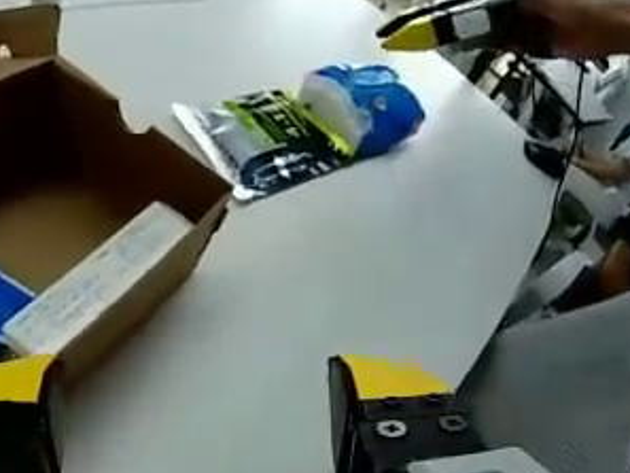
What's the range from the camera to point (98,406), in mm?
About 221 mm from the camera.
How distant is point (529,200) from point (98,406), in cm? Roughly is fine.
61 cm or so.
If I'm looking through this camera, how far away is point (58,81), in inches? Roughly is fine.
Point (58,81) sits about 10 in away.
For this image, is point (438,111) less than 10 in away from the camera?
No
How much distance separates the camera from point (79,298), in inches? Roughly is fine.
7 in, roughly.
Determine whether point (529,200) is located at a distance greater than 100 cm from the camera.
No
